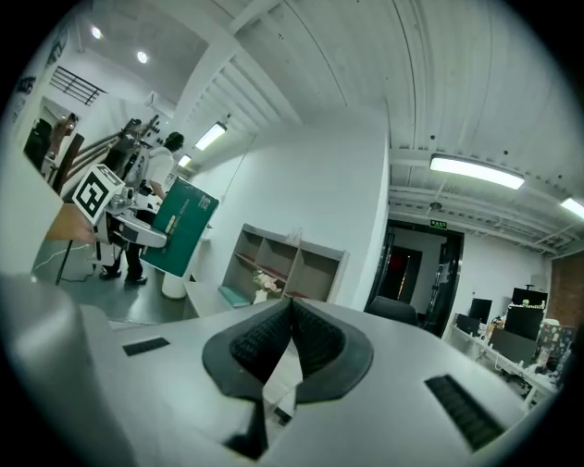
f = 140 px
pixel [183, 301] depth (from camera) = 129.9 cm
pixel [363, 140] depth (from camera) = 93.3 cm
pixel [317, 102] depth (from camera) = 122.9 cm
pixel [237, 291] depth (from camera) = 111.3 cm
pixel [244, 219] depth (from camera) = 145.7 cm
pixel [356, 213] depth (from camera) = 82.0 cm
